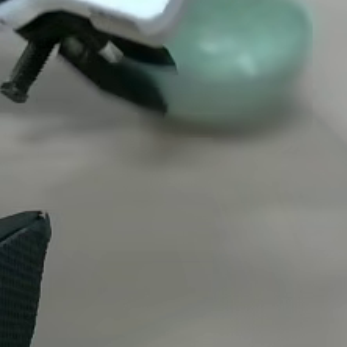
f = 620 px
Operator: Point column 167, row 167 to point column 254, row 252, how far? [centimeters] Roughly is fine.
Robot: My estimate is 7 centimeters.
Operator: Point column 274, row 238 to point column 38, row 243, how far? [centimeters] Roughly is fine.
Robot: My estimate is 24 centimeters.
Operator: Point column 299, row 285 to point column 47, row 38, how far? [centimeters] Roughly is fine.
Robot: My estimate is 17 centimeters.
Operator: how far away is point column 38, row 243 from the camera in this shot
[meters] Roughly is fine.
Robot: Somewhere near 0.10 meters.
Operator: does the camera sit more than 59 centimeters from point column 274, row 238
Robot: nope
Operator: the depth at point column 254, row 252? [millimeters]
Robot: Somewhere near 310 millimeters.
